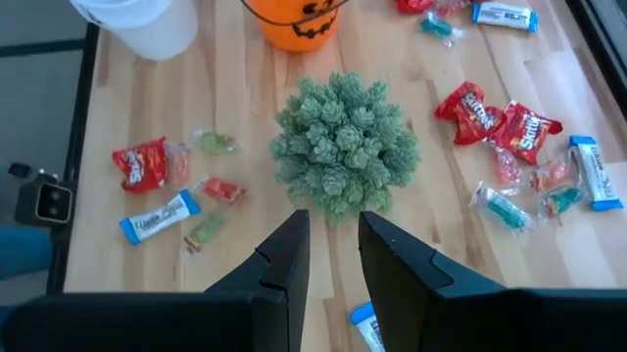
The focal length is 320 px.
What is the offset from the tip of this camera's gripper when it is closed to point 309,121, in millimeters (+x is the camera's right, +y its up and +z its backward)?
(-13, 66, -177)

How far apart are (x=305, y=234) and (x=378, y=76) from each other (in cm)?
40.9

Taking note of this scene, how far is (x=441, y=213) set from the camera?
0.384 metres

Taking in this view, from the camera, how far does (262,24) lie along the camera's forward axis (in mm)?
424

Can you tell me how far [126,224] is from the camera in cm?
38.4

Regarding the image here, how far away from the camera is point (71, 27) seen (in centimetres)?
162.5

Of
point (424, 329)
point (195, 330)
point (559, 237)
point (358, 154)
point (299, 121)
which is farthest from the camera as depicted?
point (559, 237)

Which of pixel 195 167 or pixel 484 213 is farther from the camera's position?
pixel 195 167

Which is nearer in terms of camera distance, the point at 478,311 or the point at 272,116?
the point at 478,311

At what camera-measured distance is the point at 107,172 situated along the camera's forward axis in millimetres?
424

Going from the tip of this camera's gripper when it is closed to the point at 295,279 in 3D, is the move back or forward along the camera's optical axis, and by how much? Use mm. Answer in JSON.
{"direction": "back", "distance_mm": 46}

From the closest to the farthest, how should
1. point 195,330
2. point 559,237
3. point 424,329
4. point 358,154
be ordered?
1. point 195,330
2. point 424,329
3. point 358,154
4. point 559,237

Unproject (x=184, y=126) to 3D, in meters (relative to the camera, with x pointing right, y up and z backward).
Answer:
(-0.175, 0.067, -0.441)

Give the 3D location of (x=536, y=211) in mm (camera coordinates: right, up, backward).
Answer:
(268, -44, -378)

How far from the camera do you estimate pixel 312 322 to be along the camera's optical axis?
0.353 metres

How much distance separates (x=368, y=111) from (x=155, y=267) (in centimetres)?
30.6

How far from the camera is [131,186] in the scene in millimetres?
398

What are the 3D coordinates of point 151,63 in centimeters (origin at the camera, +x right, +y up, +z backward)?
(-24.2, 16.9, -48.0)

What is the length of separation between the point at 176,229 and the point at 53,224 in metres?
0.145

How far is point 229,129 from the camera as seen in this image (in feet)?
1.430

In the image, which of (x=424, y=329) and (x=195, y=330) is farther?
(x=424, y=329)

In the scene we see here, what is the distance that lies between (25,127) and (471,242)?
6.028 ft

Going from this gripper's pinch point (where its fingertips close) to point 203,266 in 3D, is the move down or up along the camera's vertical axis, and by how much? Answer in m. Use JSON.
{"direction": "down", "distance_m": 0.091}

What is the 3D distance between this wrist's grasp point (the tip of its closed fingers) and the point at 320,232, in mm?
280

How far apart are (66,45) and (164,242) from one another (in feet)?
5.741

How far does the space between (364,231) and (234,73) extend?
16.60 inches

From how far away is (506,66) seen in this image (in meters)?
0.447
